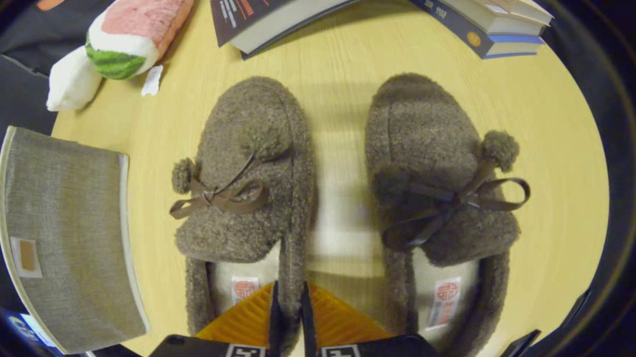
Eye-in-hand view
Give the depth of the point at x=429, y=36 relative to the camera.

19.5 cm

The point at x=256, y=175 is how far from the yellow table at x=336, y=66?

15.2 cm

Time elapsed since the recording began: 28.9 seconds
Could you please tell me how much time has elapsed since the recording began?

28.9 seconds.

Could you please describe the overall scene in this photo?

A pair of fuzzy brown slippers with bows and pom-poms sits on a light yellow wooden table. Around them are some books, a grey fabric item on the left and soft plush-like objects at the upper left. Part of a gripper with orange fingers is visible at the bottom edge.

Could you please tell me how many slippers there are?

Two.

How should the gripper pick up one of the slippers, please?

Gently, by the rim of its opening.

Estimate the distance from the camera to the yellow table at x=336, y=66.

20.1 cm

